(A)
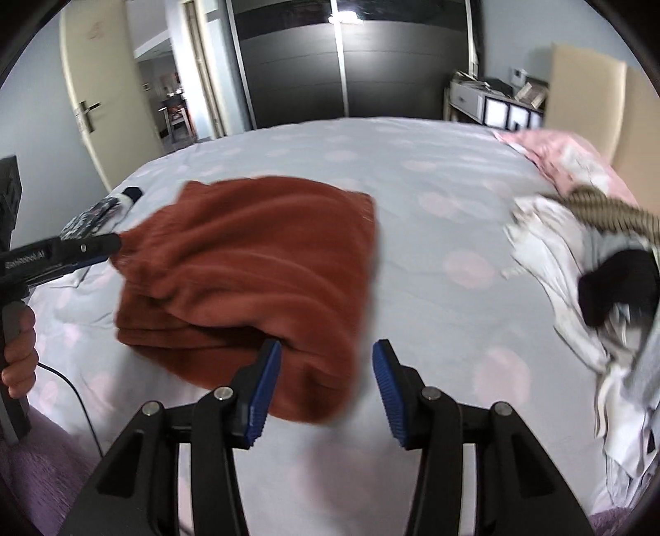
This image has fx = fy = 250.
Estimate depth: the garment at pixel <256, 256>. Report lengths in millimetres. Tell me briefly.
Close to 207 mm.

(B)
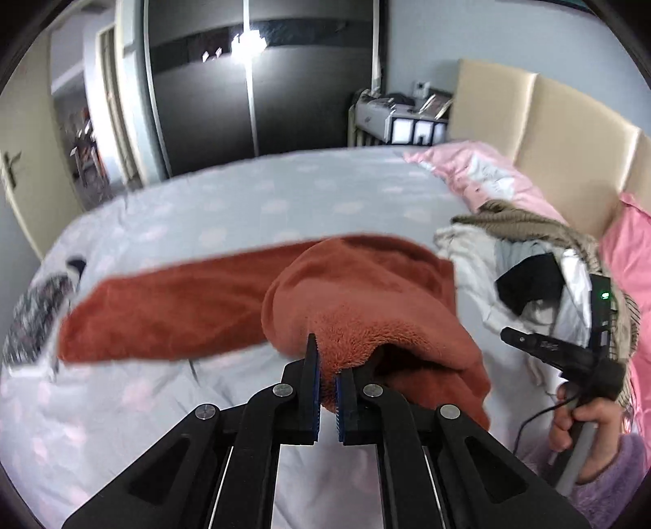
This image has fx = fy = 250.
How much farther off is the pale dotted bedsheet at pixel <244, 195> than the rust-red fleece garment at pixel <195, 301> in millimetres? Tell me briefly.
282 mm.

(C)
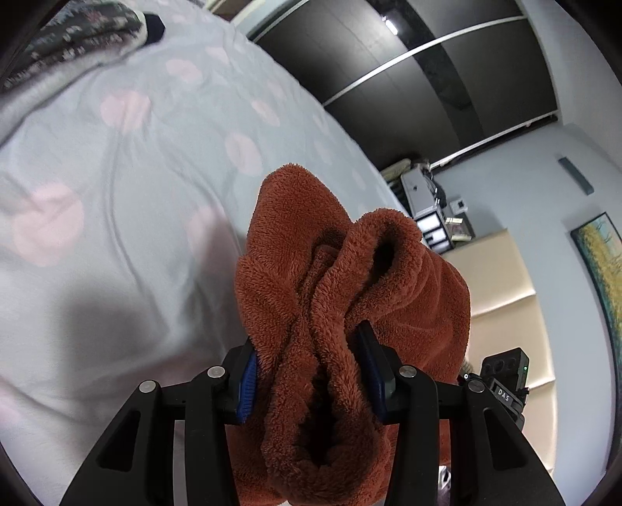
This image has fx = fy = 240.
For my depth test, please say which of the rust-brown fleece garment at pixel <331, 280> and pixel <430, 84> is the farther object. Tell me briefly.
Farther: pixel <430, 84>

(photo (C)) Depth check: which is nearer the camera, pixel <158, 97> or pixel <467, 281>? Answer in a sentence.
Pixel <158, 97> is closer.

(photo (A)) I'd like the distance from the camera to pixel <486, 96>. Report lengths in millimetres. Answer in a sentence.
The camera is 725 mm from pixel <486, 96>.

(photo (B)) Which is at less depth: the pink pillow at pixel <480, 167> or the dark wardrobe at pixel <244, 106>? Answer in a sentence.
That would be the pink pillow.

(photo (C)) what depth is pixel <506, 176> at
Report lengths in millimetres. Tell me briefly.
Estimated at 1286 mm.

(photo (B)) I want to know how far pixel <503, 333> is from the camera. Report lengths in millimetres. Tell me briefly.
About 263 mm.

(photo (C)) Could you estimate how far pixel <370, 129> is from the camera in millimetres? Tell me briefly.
Maybe 1536 mm.

